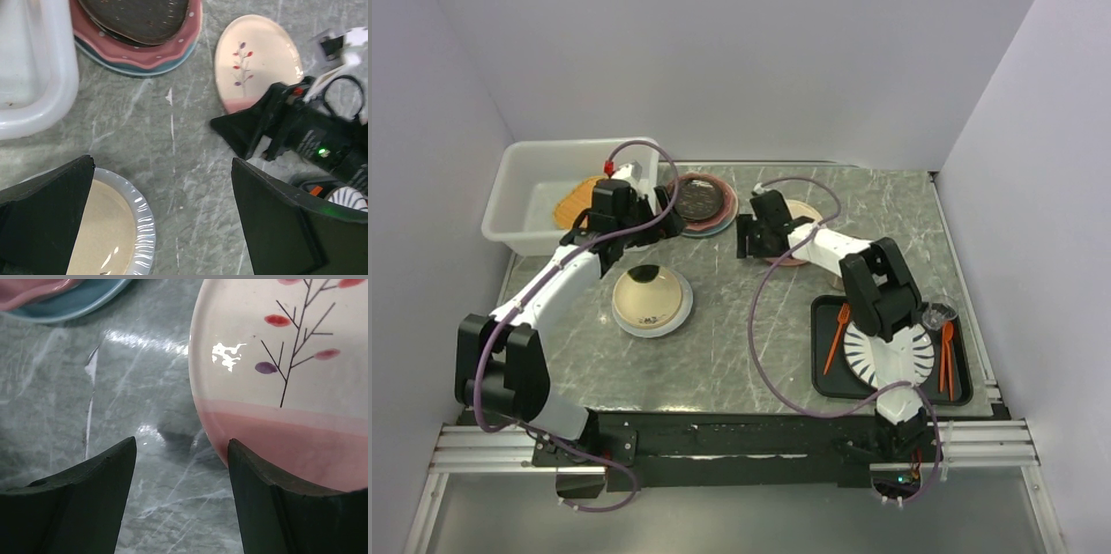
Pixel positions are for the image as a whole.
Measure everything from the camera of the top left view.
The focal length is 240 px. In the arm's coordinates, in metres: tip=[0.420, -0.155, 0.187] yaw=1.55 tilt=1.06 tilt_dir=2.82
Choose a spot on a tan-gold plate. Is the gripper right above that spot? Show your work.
Tan-gold plate: at (108, 230)
Where the gripper would land: (103, 159)
Gap right in the image ~ 0.002 m
Gap up in the image ~ -0.079 m
Image right, in the arm's axes = (cos(yaw), sin(yaw)) = (cos(1.55), sin(1.55)) = (0.021, 1.000)
Image up, in the arm's axes = (-sin(yaw), cos(yaw)) = (-1.000, 0.021)
Move = gap right * image right + gap up * image up = 0.002 * (0.021, 1.000) + (-0.079) * (-1.000, 0.021) = (0.079, 0.000) m
Goal = tip + move = (0.420, -0.155) + (0.079, 0.000) = (0.499, -0.155) m
Length of the move = sqrt(0.079**2 + 0.000**2) = 0.079 m
Lined up (within 0.02 m)? 0.079 >= 0.02, so no
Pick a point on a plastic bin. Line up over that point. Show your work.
Plastic bin: at (25, 77)
Where the gripper would land: (103, 159)
Gap right in the image ~ -0.091 m
Gap up in the image ~ 0.088 m
Image right, in the arm's axes = (cos(yaw), sin(yaw)) = (cos(1.55), sin(1.55)) = (0.021, 1.000)
Image up, in the arm's axes = (-sin(yaw), cos(yaw)) = (-1.000, 0.021)
Move = gap right * image right + gap up * image up = -0.091 * (0.021, 1.000) + 0.088 * (-1.000, 0.021) = (-0.090, -0.089) m
Goal = tip + move = (0.420, -0.155) + (-0.090, -0.089) = (0.330, -0.244) m
Length of the move = sqrt((-0.090)**2 + (-0.089)**2) = 0.127 m
Lined up before the move (within 0.02 m)? 0.127 >= 0.02, so no
